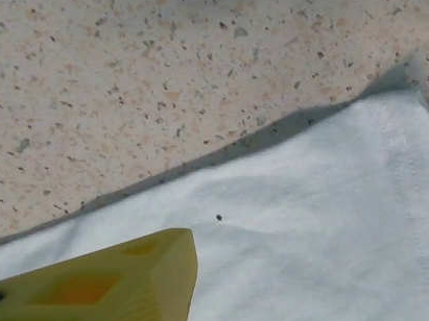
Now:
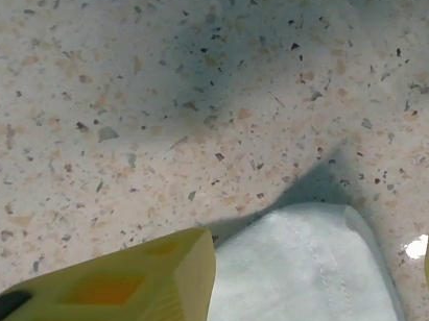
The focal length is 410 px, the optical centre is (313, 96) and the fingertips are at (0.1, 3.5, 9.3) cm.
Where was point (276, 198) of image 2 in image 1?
[360, 92]
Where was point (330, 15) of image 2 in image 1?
out of view
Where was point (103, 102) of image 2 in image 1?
[240, 8]
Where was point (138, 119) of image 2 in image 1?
[263, 22]
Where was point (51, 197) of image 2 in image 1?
[195, 78]
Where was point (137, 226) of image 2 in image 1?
[253, 107]
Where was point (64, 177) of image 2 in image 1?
[206, 64]
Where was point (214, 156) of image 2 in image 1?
[316, 54]
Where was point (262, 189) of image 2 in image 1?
[350, 83]
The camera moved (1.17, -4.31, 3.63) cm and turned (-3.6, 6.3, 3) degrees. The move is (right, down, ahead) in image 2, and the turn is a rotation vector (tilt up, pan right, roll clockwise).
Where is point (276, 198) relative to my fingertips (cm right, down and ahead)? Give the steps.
In image 1: (360, 92)
Lens distortion: small
Corrected for the turn = (360, 92) rotated by (3.6, -6.3, -3) degrees = (314, 65)
Shift in y = 65 − 198 = -133 px
Pixels from centre = 65 − 96 = -31 px
Depth = (focal length × move down − pixels from centre × move ahead) ÷ shift = (410 × (-4.31) − (-31) × 3.63) ÷ (-133) = (-1767.1 − (-112.53)) ÷ (-133) = -1654.57 ÷ (-133) = 12.4 cm
Right of the camera = (x − centre x) × depth ÷ focal length = (276 − 313) × 12.4 ÷ 410 = -1.1 cm
Down from the camera = (y − centre y) × depth ÷ focal length = (198 − 96) × 12.4 ÷ 410 = 3.1 cm
Offset = (right, down, depth) − fingertips = (-1.1, 3.1, 12.4) − (0.1, 3.5, 9.3) = (-1.2, -0.4, 3.1) cm
Would the fingertips close on that exact spot? no
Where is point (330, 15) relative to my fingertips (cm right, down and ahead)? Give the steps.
In image 1: out of view, so can't triangulate
Estimated depth ≈ 11.4 cm
Right of the camera = (x − centre x) × depth ÷ focal length = (330 − 313) × 11.4 ÷ 410 = 0.5 cm
Down from the camera = (y − centre y) × depth ÷ focal length = (15 − 96) × 11.4 ÷ 410 = -2.3 cm
Offset = (right, down, depth) − fingertips = (0.5, -2.3, 11.4) − (0.1, 3.5, 9.3) = (0.4, -5.8, 2.1) cm
Would the fingertips close on that exact spot? no
